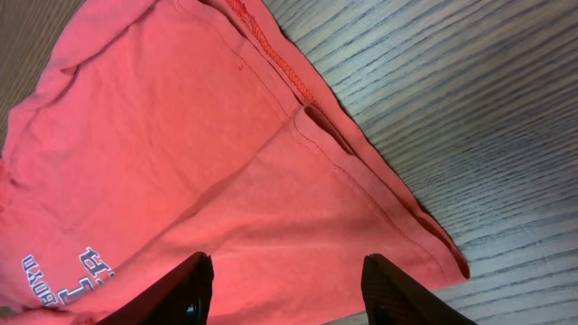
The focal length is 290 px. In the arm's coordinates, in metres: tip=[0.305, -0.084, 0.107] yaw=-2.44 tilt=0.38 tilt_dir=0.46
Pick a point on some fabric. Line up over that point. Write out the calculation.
Fabric: pixel (187, 149)
Where the gripper would land: (349, 162)
Error right in the picture ≈ -0.138 m
Error up in the picture ≈ -0.009 m (as if seen from straight overhead; perspective puts the point's pixel above the landing spot)
Picture right, in the arm's axes = (cos(yaw), sin(yaw)) = (cos(-2.44), sin(-2.44)) = (-0.764, -0.645)
Picture up, in the arm's axes = (-sin(yaw), cos(yaw)) = (0.645, -0.764)
Move = error right · picture right + error up · picture up = -0.138 · (-0.764, -0.645) + (-0.009) · (0.645, -0.764) = (0.100, 0.096) m
Goal = tip + move = (0.305, -0.084) + (0.100, 0.096) = (0.405, 0.012) m
Length of the move = √(0.100² + 0.096²) = 0.139 m
Lined up already (within 0.02 m)? 0.139 ≥ 0.02, so no
